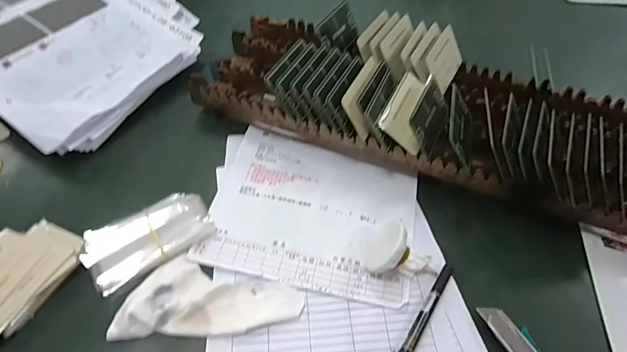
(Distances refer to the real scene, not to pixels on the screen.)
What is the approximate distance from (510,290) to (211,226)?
29.5cm

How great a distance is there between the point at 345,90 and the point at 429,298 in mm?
215

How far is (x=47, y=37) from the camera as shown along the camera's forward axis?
1.487ft

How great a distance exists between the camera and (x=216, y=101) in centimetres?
44.1

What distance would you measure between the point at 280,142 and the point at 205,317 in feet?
0.71

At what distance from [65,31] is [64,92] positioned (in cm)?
9.4

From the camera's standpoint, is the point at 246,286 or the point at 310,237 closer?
the point at 246,286

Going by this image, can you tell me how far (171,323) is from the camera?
1.025ft

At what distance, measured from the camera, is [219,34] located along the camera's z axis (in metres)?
0.60

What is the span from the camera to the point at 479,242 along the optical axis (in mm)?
376

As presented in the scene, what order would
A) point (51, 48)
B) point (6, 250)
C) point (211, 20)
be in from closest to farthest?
point (6, 250)
point (51, 48)
point (211, 20)

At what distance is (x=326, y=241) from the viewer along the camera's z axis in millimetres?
366

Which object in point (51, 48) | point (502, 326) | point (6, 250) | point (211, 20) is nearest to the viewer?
point (502, 326)

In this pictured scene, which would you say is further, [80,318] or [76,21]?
[76,21]

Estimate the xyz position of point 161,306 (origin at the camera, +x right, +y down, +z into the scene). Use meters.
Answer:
(-0.130, 0.113, 0.317)

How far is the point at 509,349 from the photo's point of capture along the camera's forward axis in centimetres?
30.1

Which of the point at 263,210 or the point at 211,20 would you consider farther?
the point at 211,20

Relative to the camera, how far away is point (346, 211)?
38.9 cm

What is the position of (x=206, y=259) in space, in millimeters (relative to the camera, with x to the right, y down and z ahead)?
(-101, 79, 350)

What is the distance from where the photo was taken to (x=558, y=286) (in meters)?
0.34

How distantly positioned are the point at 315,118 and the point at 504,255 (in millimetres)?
240

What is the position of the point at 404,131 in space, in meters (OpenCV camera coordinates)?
(0.093, -0.045, 0.375)

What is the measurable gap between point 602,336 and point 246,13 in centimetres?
64.5
